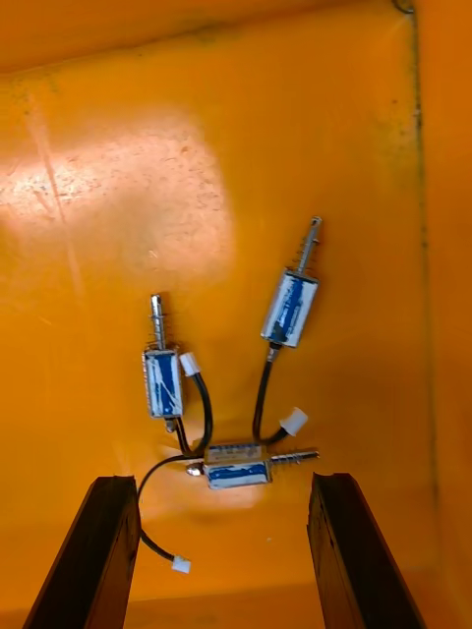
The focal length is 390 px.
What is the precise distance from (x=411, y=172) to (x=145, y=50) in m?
0.119

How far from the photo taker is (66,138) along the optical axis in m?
0.161

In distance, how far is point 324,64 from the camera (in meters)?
0.152

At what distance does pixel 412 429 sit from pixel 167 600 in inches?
6.37

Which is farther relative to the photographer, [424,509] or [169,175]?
[424,509]

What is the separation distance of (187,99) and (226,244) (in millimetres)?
61

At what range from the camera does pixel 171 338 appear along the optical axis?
0.587 feet

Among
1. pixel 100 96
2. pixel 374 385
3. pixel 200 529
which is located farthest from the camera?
pixel 200 529

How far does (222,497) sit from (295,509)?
38 mm

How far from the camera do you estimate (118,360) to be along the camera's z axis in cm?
18.2

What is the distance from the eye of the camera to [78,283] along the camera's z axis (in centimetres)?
17.5

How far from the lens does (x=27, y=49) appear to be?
0.143 meters

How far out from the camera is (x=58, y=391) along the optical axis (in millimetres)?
188

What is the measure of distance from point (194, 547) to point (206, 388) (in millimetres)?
93

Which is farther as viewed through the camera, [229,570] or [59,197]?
[229,570]

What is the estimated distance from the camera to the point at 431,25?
5.53 inches

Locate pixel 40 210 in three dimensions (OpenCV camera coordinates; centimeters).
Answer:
(-8.1, -4.1, 16.8)

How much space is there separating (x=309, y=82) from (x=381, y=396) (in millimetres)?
140

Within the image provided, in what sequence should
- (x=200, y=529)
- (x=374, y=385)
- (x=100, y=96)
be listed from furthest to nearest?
1. (x=200, y=529)
2. (x=374, y=385)
3. (x=100, y=96)

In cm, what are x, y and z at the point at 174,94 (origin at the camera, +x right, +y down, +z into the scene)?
(-2.1, -8.6, 15.6)

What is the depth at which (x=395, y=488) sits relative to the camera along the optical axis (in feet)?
0.625

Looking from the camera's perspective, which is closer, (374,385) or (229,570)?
(374,385)

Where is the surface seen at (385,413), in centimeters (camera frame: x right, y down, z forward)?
(7.5, 5.1, 18.2)
